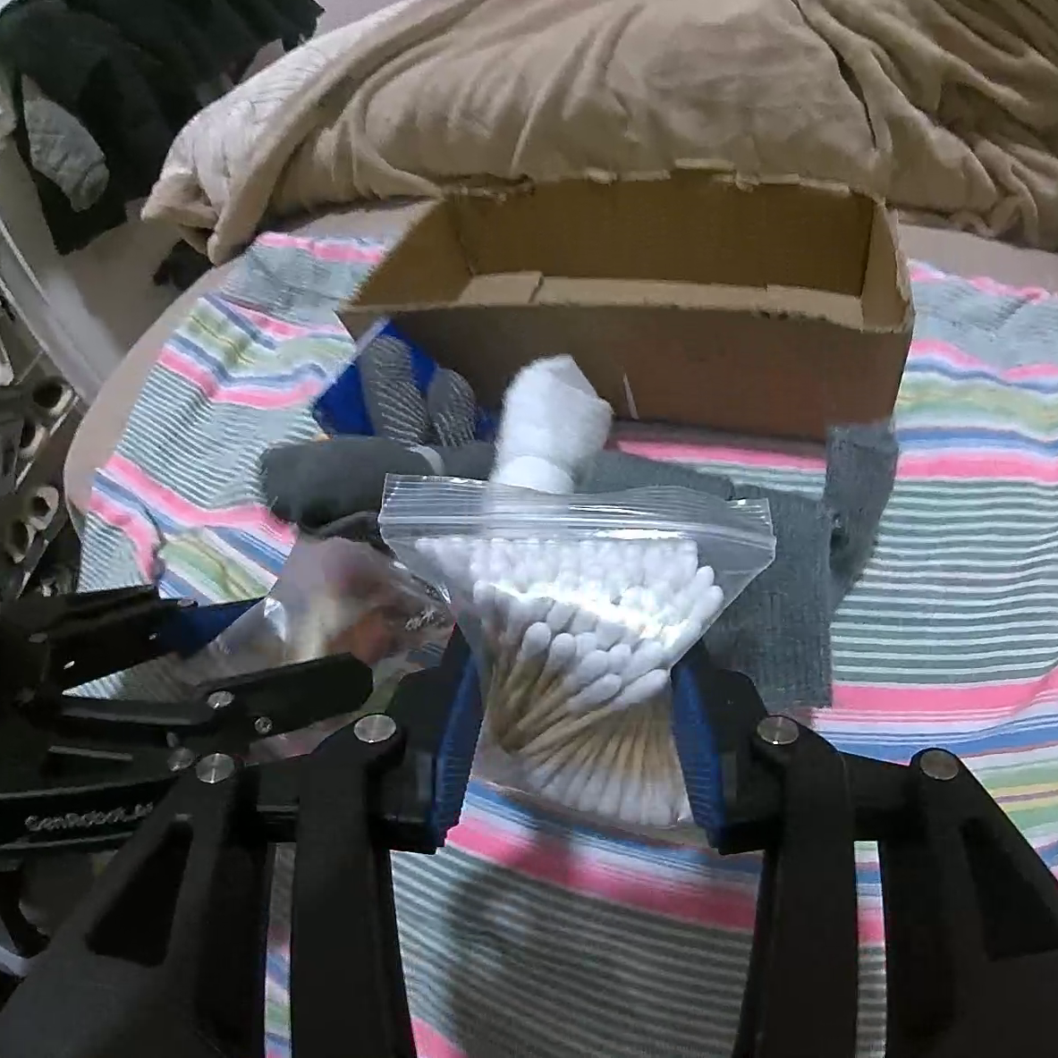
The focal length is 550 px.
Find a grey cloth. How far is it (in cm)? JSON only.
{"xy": [798, 576], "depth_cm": 15.0}
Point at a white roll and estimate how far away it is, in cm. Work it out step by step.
Pixel: (552, 424)
Opposite edges: (501, 415), (610, 431)
Size in pixels = sqrt((610 - 501)^2 + (431 - 415)^2) = 110 px
True size ≈ 4.4 cm
Depth = focal length * true size / size in pixels = 550 * 4.4 / 110 = 22.0 cm
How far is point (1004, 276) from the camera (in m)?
0.312
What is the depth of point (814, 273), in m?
0.266
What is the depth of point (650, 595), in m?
0.102
